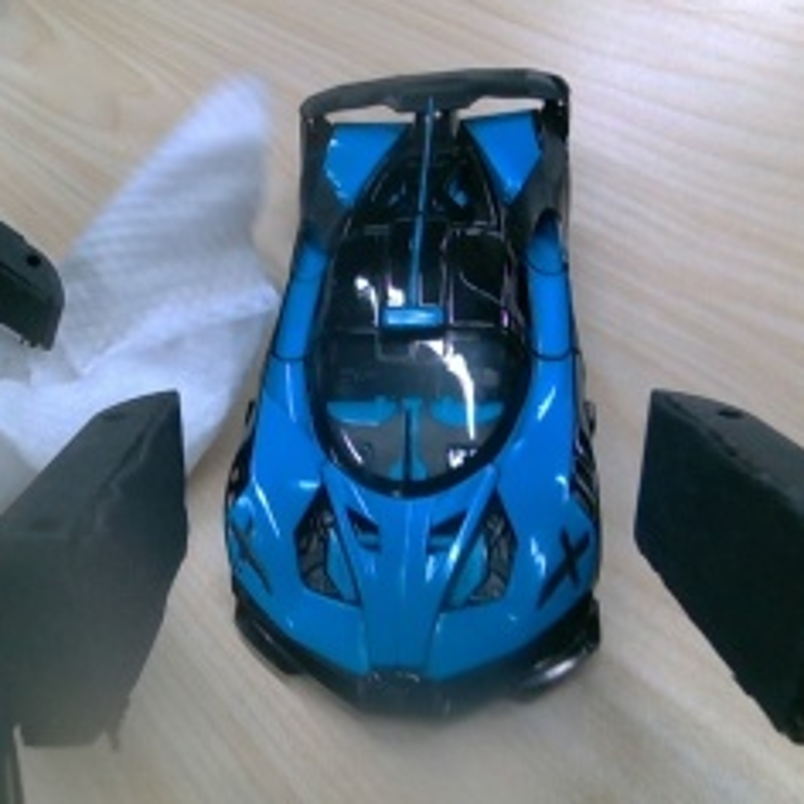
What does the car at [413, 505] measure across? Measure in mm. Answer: 64 mm.
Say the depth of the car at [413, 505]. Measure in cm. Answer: 12.9 cm.
